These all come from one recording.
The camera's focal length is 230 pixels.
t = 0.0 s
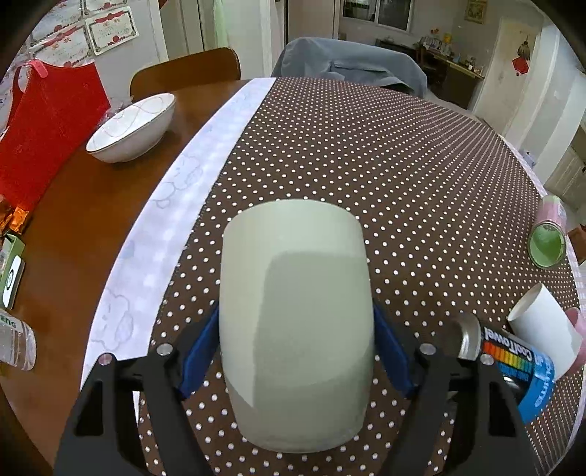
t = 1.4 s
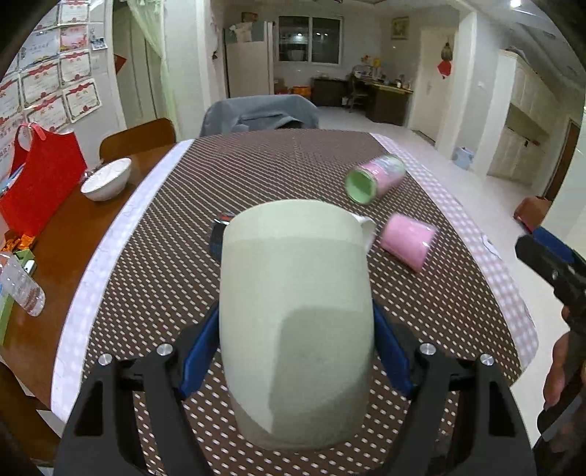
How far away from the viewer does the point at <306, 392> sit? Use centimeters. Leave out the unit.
6.9
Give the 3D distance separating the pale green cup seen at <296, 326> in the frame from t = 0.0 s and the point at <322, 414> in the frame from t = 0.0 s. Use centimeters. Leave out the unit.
3.8
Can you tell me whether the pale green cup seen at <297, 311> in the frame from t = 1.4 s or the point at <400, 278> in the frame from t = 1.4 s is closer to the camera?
pale green cup seen at <297, 311> in the frame from t = 1.4 s
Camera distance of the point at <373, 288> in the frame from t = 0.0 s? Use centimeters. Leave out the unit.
16.3
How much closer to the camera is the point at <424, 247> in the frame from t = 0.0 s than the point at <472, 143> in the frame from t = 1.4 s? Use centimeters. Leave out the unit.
208.4
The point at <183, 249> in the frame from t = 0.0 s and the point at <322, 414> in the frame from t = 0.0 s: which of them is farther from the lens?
point at <183, 249> in the frame from t = 0.0 s
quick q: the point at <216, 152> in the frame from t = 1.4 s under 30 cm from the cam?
No
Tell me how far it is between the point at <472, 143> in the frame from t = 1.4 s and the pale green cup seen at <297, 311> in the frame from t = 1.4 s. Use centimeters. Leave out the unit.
370.6
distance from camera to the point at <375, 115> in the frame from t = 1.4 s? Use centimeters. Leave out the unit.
326.5
